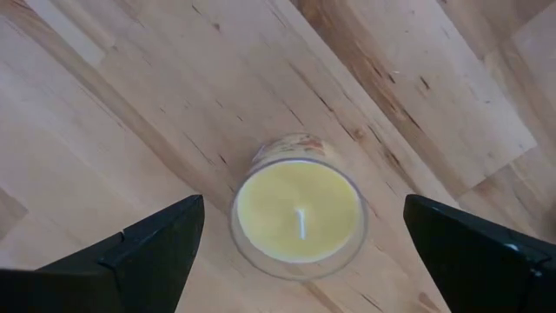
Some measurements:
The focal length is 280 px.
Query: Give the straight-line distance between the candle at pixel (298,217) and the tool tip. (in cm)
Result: 0.7 centimetres
